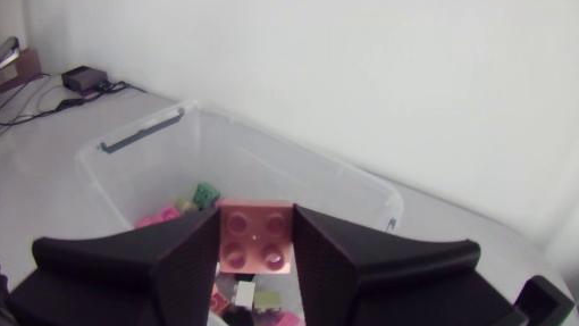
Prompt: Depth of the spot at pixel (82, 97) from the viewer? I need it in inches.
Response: approx. 25.5in

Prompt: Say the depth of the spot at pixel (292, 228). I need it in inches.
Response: approx. 4.1in

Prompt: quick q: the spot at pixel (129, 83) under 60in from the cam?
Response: yes

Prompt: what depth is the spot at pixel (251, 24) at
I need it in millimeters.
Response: approx. 478mm

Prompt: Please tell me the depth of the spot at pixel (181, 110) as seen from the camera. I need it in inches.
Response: approx. 12.0in

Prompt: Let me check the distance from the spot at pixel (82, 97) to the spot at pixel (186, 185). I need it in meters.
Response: approx. 0.673m

